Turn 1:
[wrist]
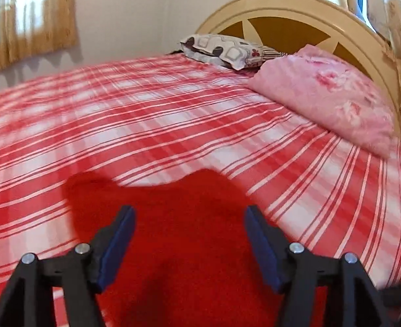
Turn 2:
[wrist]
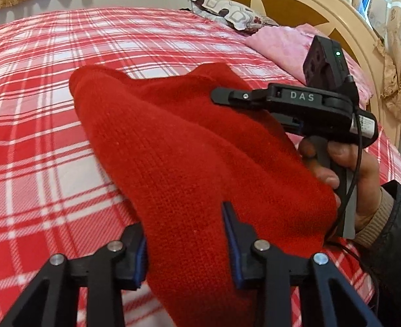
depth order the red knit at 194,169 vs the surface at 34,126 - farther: the surface at 34,126
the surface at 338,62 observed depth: 14.4cm
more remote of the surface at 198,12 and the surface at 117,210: the surface at 198,12
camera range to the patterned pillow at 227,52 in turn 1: 88.0cm
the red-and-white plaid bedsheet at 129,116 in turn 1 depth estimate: 44.2cm
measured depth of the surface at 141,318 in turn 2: 10.8cm
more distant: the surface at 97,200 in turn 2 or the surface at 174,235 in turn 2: the surface at 97,200 in turn 2
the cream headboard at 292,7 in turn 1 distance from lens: 75.8cm
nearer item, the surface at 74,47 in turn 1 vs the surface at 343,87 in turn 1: the surface at 343,87 in turn 1
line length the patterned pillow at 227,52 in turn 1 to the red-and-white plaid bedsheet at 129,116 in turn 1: 69.3cm
